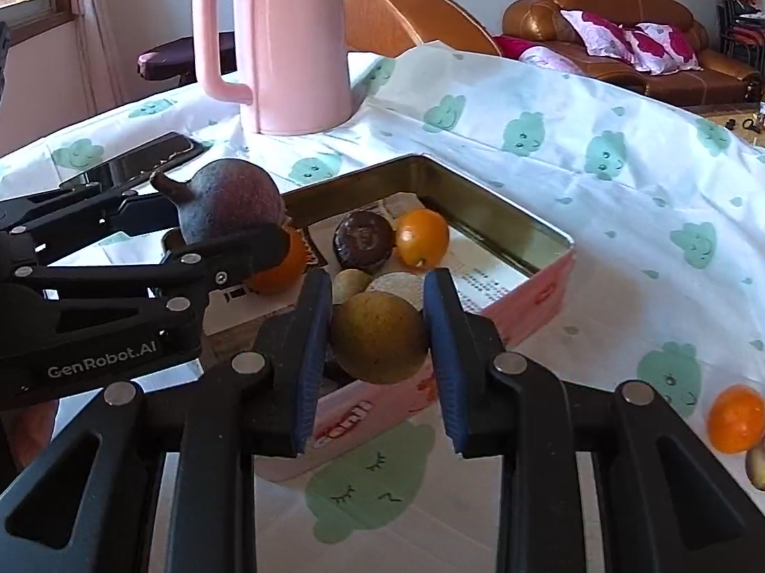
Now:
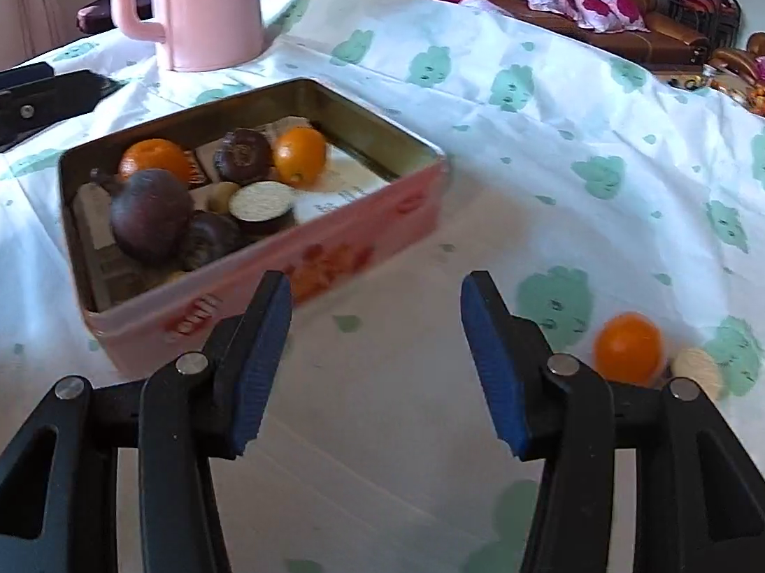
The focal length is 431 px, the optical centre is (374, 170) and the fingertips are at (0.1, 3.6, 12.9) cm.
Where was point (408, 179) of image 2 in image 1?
[545, 270]
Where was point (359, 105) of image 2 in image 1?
[471, 181]
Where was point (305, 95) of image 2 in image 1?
[417, 171]
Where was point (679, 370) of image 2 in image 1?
out of view
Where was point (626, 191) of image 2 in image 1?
[720, 258]
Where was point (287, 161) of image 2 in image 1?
[410, 246]
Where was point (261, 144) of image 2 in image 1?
[382, 227]
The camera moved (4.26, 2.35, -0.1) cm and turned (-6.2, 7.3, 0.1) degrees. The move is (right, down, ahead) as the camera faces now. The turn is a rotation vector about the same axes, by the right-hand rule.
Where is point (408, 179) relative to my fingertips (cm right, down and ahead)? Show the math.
In image 1: (545, 270)
Lens distortion: too large to triangulate
Depth ≈ 21.2 cm
Right of the camera = (x - centre x) · depth / focal length = (408 - 374) · 21.2 / 431 = 1.7 cm
Down from the camera = (y - centre y) · depth / focal length = (179 - 170) · 21.2 / 431 = 0.4 cm
From the fingertips = (right, down, depth) - fingertips = (1.7, 0.4, 21.2) - (0.1, 3.6, 12.9) = (1.6, -3.2, 8.3) cm
If I closed now, would that point be between the fingertips? no
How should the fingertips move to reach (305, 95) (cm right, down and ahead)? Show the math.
In image 1: (417, 171)
Lens distortion: small
Without the rotation = (417, 171) rotated by (6.2, -7.3, -0.1) degrees = (362, 124)
Disparity in x = 362 - 305 = 57 px
Pixels from centre = 362 - 374 = -12 px
Depth = (focal length · move right - pixels from centre · move ahead) / disparity = (431 · 4.26 - (-12) · (-0.1)) / 57 = (1836.06 - 1.2) / 57 = 1834.86 / 57 = 32.2 cm
Right of the camera ≈ -5.2 cm
Down from the camera ≈ -5.8 cm
From the fingertips = (right, down, depth) - fingertips = (-5.2, -5.8, 32.2) - (0.1, 3.6, 12.9) = (-5.3, -9.4, 19.3) cm
If I closed now, would that point be between the fingertips? no
